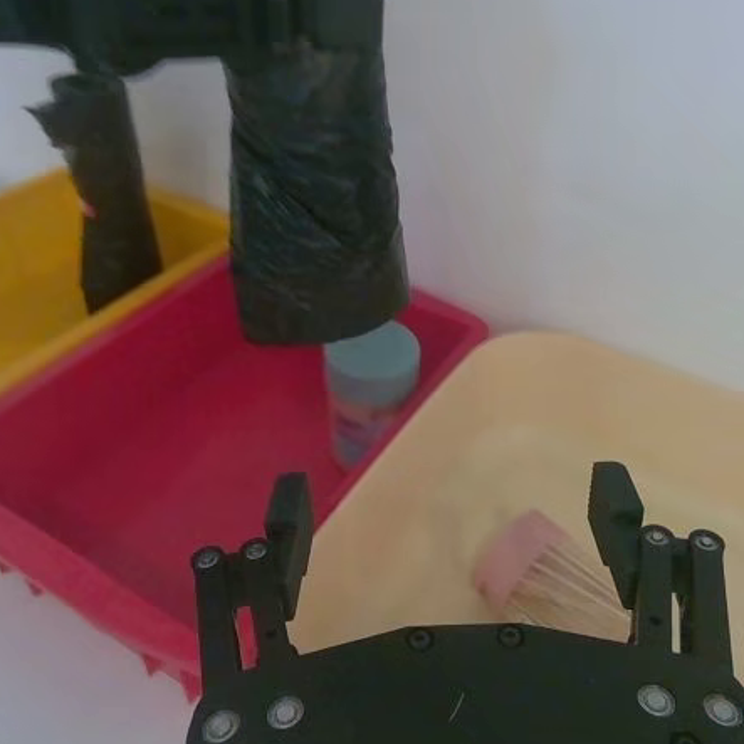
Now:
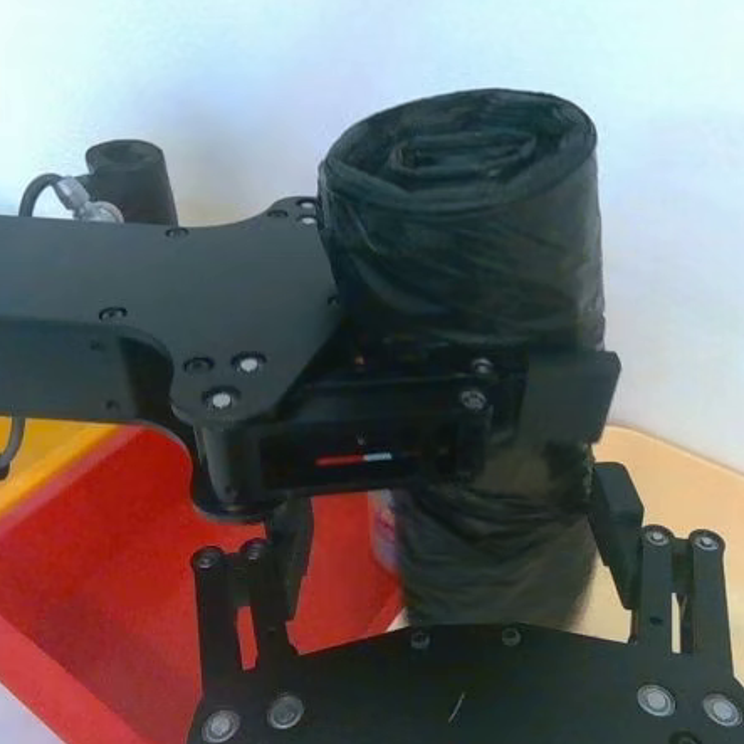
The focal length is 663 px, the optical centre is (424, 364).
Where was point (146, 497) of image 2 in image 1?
[115, 410]
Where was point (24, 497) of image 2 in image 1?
out of view
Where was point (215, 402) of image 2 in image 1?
moved
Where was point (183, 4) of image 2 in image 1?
out of view
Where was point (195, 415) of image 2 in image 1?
moved
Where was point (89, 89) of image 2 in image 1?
hidden
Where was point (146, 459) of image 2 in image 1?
[115, 370]
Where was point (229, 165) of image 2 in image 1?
[188, 103]
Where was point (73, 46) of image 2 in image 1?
out of view
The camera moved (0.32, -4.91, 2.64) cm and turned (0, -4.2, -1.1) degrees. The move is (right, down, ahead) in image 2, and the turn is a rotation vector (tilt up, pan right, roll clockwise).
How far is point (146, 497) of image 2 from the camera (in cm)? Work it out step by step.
In image 1: (115, 410)
Lens distortion: small
Corrected for the turn = (115, 410) rotated by (0, 4.2, 1.1) degrees = (172, 403)
Shift in y = 403 - 497 = -94 px
Pixels from centre = 403 - 364 = 39 px
Depth = (focal length * move down - pixels from centre * move ahead) / shift = (663 * (-4.91) - 39 * 2.64) / (-94) = (-3255.33 - 102.96) / (-94) = -3358.29 / (-94) = 35.7 cm
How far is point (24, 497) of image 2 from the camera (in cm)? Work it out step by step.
In image 1: out of view, so can't triangulate
Estimated depth: about 29.7 cm
